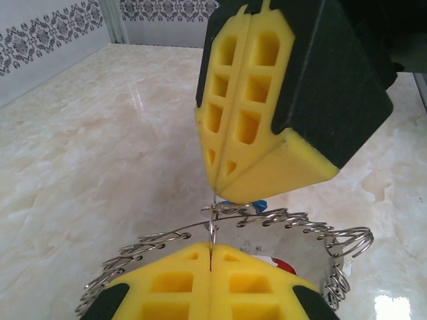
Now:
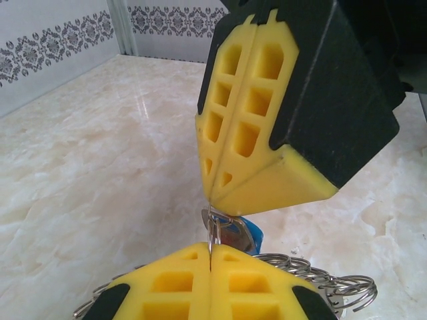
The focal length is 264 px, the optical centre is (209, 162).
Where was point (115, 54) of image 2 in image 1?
[106, 43]
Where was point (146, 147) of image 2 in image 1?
[146, 131]
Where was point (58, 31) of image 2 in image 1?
[47, 21]
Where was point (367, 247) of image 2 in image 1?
[368, 212]
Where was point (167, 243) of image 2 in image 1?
[175, 220]
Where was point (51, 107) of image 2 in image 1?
[46, 98]
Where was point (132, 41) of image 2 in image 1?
[122, 29]
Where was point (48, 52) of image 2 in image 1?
[38, 43]
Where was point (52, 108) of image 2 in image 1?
[47, 99]
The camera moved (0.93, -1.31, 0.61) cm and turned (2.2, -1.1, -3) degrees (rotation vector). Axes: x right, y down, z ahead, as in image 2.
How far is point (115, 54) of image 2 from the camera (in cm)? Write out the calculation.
Same point in image 1: (106, 43)
Lens distortion: small
With the camera's turn undone = (106, 43) rotated by (-2.2, 1.1, 3) degrees = (119, 51)
Parallax in x = 119 − 115 = 4 px, too small to triangulate
Depth ≈ 76.9 cm
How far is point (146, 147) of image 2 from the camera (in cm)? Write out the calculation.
Same point in image 1: (146, 131)
Lens distortion: small
With the camera's turn undone = (146, 131) rotated by (-2.2, 1.1, 3) degrees = (153, 138)
Parallax in y = 138 − 147 = -9 px, too small to triangulate
Depth ≈ 39.6 cm
